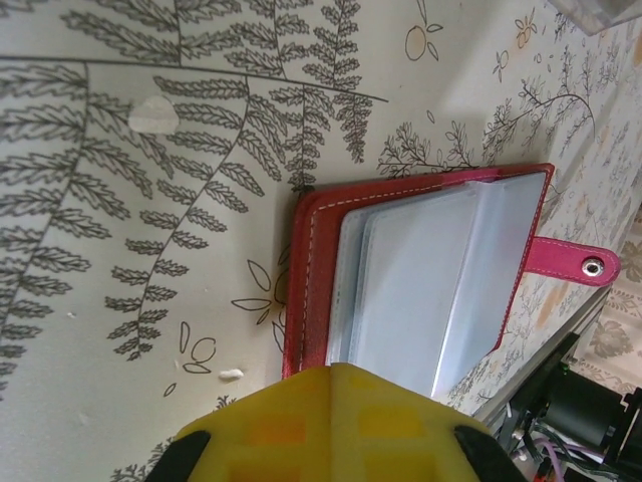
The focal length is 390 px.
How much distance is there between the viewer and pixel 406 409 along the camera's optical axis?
0.07 m

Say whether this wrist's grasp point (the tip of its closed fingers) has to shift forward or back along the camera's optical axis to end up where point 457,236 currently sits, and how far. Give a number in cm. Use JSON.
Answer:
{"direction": "forward", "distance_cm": 3.6}

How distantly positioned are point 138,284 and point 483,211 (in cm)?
11.6

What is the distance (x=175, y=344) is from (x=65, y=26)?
2.15 inches

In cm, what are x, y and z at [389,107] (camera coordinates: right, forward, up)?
(1.6, 9.7, 3.3)

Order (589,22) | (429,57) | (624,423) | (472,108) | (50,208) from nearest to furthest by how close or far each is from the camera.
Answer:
(50,208) → (429,57) → (472,108) → (589,22) → (624,423)

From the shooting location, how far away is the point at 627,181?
1.287ft

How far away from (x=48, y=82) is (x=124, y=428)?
0.06m

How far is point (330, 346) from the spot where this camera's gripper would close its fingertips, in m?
0.01

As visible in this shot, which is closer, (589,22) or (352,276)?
(352,276)

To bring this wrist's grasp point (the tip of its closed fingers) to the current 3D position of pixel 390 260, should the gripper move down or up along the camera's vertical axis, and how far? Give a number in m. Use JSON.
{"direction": "up", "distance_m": 0.029}

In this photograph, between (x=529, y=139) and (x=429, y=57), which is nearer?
(x=429, y=57)

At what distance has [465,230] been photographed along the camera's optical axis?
0.13 meters

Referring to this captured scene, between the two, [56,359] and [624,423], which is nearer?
[56,359]

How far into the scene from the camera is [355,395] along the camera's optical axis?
0.07 meters

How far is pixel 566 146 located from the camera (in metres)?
0.21

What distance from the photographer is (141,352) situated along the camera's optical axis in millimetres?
72

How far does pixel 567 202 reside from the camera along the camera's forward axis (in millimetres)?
253

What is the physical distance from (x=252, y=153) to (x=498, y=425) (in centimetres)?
36.1

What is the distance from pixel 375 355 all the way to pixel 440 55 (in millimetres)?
86

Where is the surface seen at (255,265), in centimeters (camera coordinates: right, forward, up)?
(-1.5, 8.4, -0.5)

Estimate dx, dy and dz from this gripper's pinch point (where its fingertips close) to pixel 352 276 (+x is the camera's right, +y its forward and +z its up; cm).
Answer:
(0.5, 0.3, 2.6)

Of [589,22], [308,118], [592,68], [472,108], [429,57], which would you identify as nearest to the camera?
[308,118]

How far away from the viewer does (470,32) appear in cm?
11.2

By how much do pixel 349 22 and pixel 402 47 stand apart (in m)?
0.02

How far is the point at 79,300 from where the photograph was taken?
0.06 meters

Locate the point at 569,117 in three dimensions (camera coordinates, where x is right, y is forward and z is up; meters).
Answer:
(0.126, 0.199, 0.064)
